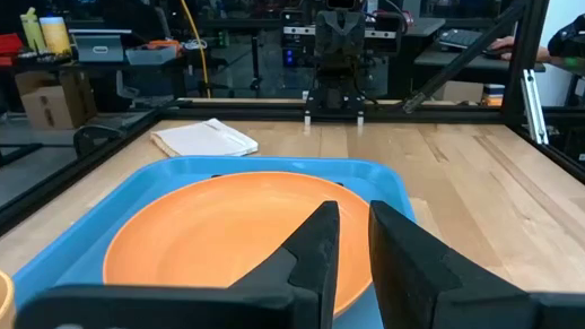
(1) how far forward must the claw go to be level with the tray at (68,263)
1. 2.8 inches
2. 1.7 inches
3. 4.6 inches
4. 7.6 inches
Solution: 4
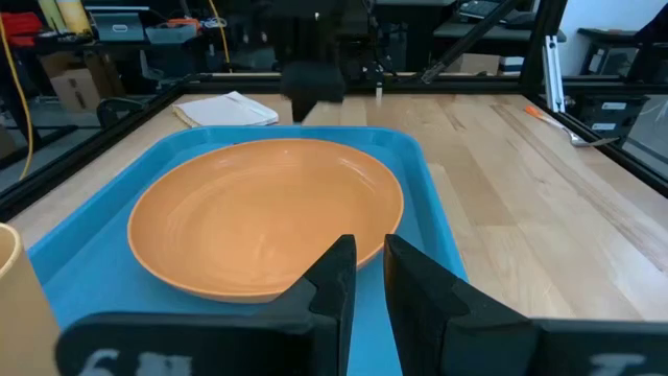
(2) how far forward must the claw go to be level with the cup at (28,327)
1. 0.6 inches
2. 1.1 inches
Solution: 2
